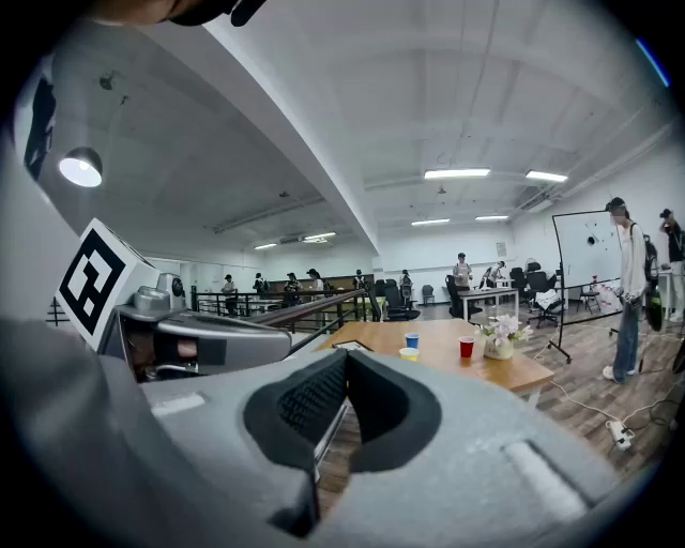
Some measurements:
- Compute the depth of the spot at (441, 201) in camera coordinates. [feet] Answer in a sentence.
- The distance from the camera to the spot at (441, 201) is 15.0 ft.
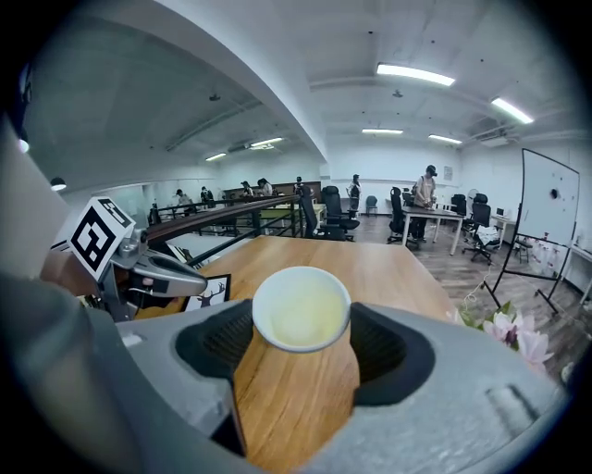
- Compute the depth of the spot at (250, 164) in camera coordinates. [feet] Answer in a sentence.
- The distance from the camera to the spot at (250, 164) is 19.3 ft.
